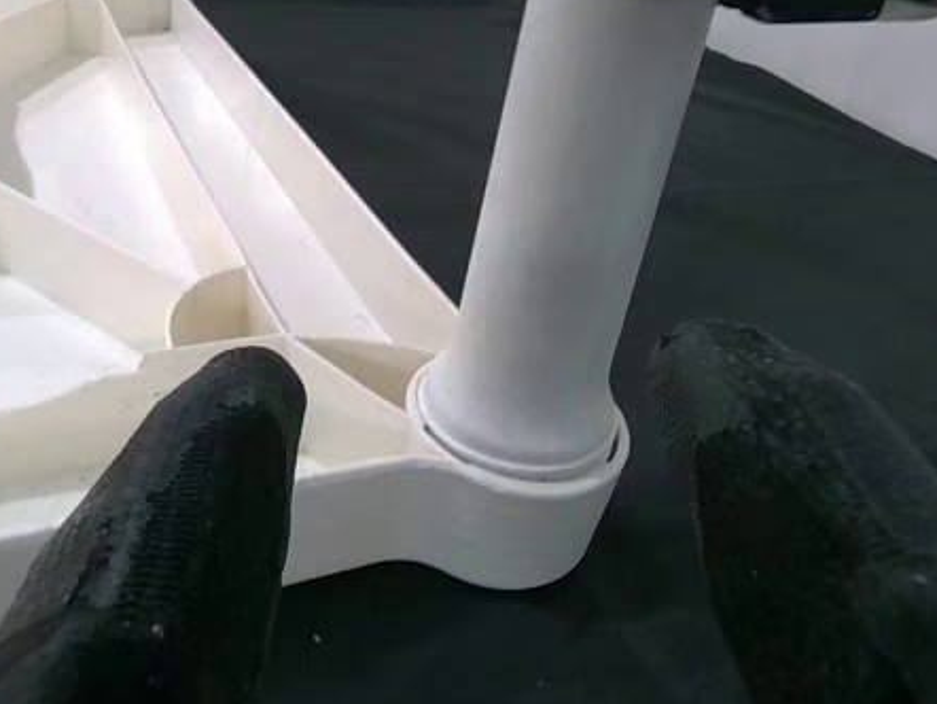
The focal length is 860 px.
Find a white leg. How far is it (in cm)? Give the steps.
Position in the image: (518, 399)
Edge pixels: (485, 200), (647, 237)
Apparent size = √((647 - 485)² + (237 - 200)²) = 166 px
True size ≈ 3.5 cm
Depth = focal length · true size / apparent size = 860 · 3.5 / 166 = 18.1 cm
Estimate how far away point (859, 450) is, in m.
0.07
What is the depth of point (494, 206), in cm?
18.7
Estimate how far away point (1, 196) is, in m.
0.28
